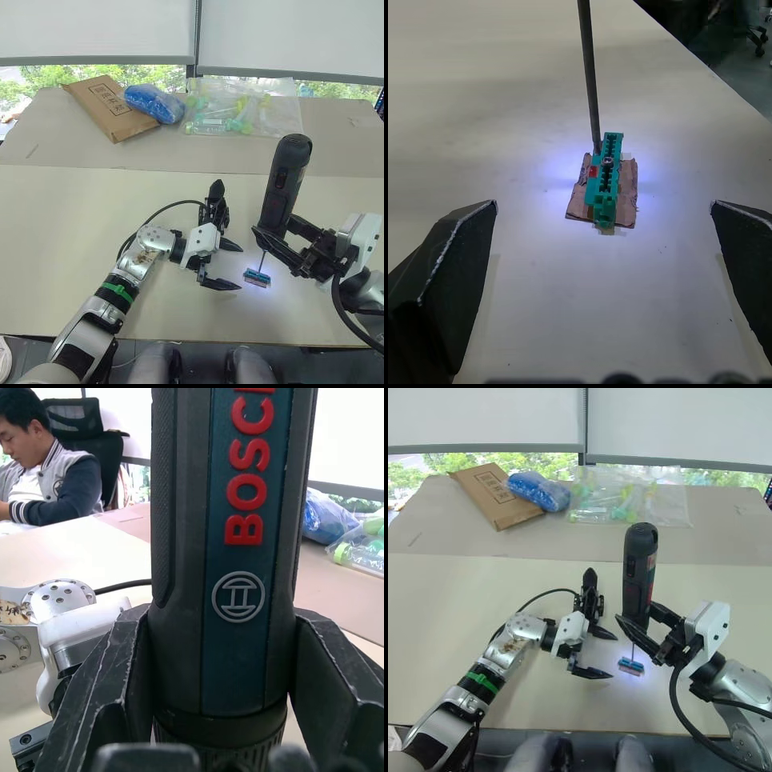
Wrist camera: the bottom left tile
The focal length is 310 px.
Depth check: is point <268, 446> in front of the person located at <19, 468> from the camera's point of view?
yes
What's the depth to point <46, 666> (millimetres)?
Point <46, 666> sits about 180 millimetres away.
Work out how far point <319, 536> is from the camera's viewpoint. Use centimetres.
Approximately 53 centimetres.
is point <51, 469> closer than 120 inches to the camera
yes
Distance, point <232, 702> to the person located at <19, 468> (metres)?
It's about 1.54 metres.
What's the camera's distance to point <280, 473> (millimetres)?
I'd estimate 62 millimetres.
